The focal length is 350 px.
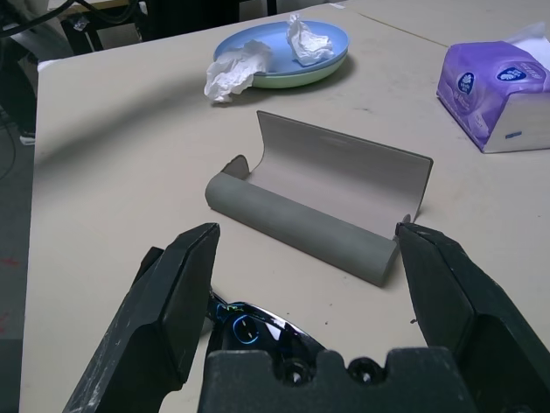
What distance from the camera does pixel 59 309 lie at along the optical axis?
223 mm

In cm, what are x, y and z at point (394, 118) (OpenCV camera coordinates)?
(13.4, -9.8, 38.2)

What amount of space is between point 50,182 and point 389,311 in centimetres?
32.0

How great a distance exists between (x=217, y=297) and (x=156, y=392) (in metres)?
0.139

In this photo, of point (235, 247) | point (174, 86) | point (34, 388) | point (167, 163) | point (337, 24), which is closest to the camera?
point (34, 388)

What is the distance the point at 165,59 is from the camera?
550 mm

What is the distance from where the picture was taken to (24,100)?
5.027 feet

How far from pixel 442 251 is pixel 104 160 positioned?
34.1cm

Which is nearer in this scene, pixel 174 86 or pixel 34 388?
pixel 34 388

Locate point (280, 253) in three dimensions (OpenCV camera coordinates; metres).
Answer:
(0.004, 0.034, 0.250)

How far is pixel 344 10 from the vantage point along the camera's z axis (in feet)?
2.315

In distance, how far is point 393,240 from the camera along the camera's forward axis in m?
0.242

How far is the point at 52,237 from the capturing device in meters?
0.271

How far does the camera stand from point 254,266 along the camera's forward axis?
0.243 m

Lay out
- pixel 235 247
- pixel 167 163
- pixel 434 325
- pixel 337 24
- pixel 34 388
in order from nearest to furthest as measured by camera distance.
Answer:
pixel 434 325 → pixel 34 388 → pixel 235 247 → pixel 167 163 → pixel 337 24

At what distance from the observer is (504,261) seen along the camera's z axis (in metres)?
0.236

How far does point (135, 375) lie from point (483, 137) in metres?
0.348

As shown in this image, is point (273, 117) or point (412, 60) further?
point (412, 60)

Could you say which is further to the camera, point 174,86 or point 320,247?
point 174,86

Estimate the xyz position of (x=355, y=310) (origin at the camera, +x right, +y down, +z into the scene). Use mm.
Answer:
(50, 65, 214)

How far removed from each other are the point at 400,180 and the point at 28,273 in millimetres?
284

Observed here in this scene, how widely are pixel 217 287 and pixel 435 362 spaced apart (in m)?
0.187

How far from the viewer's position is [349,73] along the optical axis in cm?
47.7
